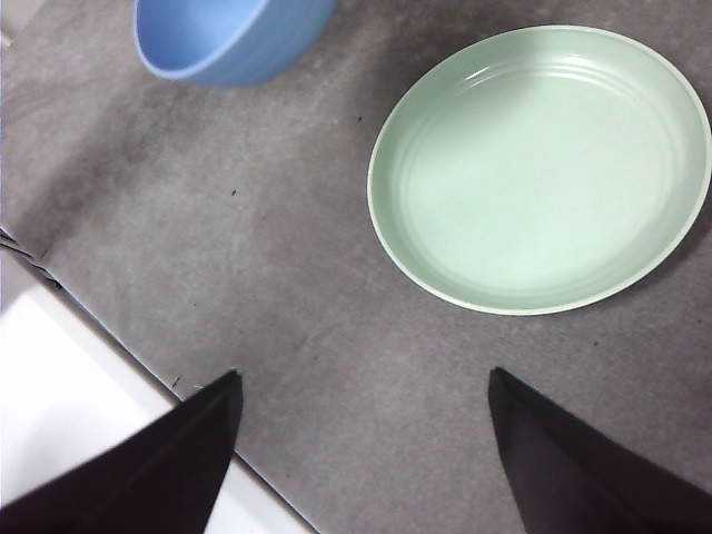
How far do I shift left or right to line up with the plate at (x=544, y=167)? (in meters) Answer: 0.117 meters right.
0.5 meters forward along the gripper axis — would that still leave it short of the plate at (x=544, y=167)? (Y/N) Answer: N.
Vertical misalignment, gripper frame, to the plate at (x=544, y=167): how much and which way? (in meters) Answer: 0.013 meters up.
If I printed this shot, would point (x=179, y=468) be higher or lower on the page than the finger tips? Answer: Lower.
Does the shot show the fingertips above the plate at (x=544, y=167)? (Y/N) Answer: N.
